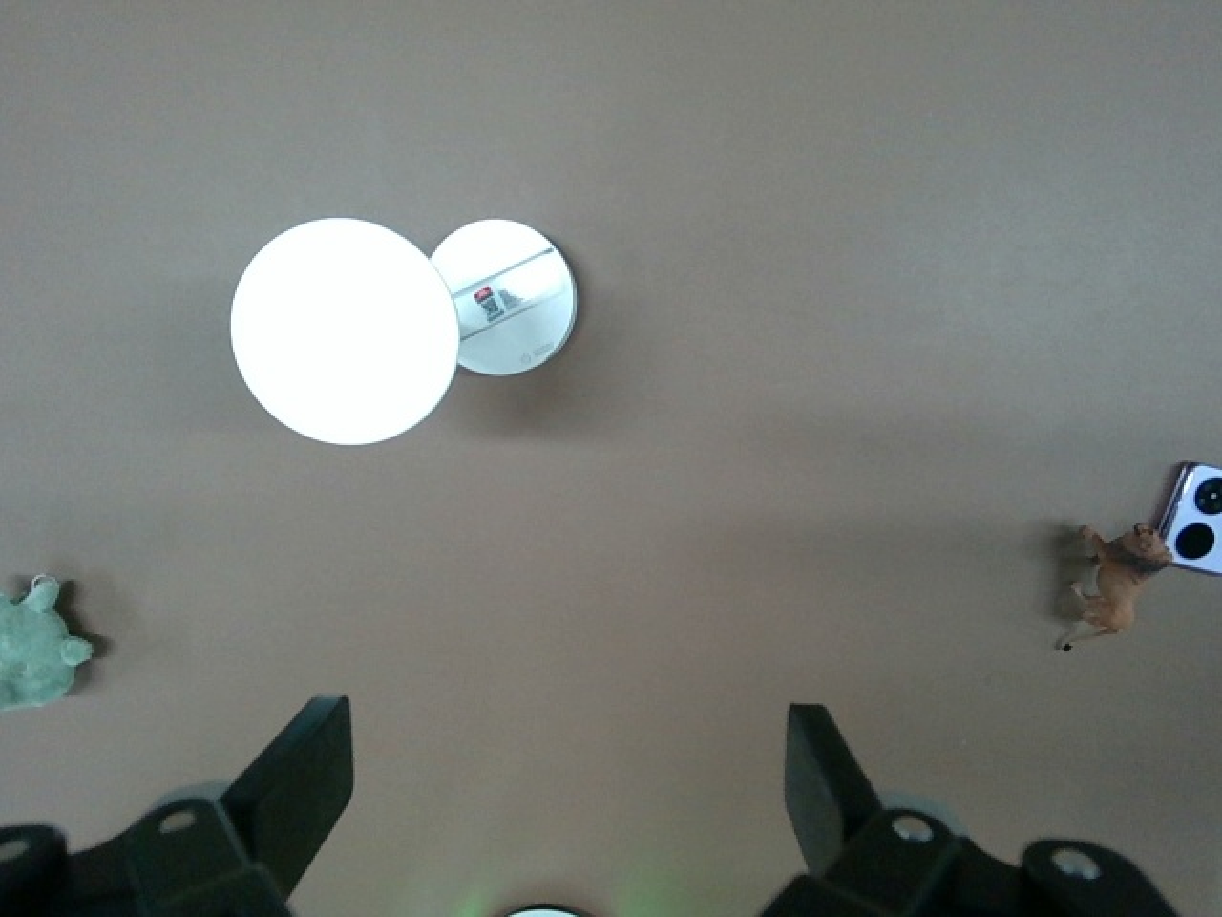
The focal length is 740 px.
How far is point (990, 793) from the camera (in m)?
0.670
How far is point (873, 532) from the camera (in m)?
0.628
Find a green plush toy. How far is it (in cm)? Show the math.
Position in the image: (41, 658)
Edge pixels: (46, 575), (46, 702)
Size in pixels = 702 - 575 = 127 px
True size ≈ 11.4 cm
Depth = focal length · true size / size in pixels = 740 · 11.4 / 127 = 66.4 cm
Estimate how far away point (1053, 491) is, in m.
0.618
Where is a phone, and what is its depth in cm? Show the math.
Position in the image: (1190, 526)
Edge pixels: (1190, 463), (1190, 568)
Size in pixels = 568 - 463 = 105 px
True size ≈ 8.9 cm
Depth = focal length · true size / size in pixels = 740 · 8.9 / 105 = 62.7 cm
